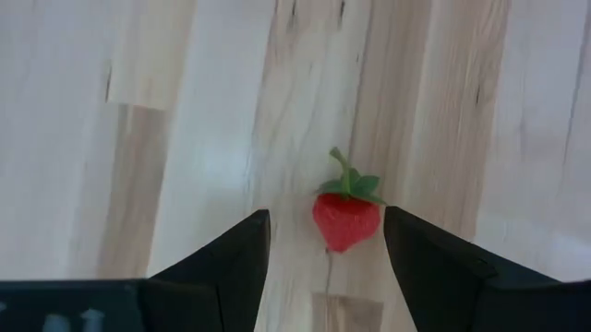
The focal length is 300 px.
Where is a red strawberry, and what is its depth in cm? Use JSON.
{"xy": [345, 211], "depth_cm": 13.9}
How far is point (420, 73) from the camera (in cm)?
16.6
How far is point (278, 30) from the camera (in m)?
0.166
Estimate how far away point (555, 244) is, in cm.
16.4
